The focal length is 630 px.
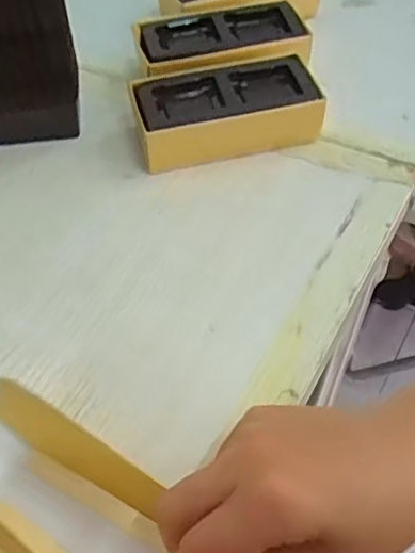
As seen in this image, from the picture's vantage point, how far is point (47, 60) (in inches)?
15.55

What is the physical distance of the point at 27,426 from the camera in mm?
278

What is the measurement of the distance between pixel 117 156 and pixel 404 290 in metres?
0.876

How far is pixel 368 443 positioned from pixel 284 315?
11.5 cm

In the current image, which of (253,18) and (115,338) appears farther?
(253,18)

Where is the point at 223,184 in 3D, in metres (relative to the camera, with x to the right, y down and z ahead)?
(0.010, -0.056, 0.402)

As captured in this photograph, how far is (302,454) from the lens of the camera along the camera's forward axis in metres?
0.217

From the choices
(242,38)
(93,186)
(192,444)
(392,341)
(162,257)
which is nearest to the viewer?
(192,444)

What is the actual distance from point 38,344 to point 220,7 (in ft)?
0.958

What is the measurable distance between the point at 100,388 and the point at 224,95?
21.2 cm

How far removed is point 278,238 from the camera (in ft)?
1.233

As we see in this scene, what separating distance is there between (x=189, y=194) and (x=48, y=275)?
0.333 ft

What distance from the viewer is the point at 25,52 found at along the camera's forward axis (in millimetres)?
390

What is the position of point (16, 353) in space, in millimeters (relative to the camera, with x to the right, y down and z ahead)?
(-100, 40, 321)

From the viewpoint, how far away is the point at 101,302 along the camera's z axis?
345mm

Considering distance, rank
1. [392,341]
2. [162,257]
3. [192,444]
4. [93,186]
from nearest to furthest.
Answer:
[192,444] < [162,257] < [93,186] < [392,341]

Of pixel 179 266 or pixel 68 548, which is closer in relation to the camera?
pixel 68 548

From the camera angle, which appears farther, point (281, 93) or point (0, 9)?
point (281, 93)

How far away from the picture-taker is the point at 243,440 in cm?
22.5

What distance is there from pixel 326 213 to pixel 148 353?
0.142m

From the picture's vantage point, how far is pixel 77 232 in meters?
0.380

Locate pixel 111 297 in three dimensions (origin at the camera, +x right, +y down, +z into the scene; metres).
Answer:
(-0.054, 0.012, 0.347)

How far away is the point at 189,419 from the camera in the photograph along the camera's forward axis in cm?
30.1
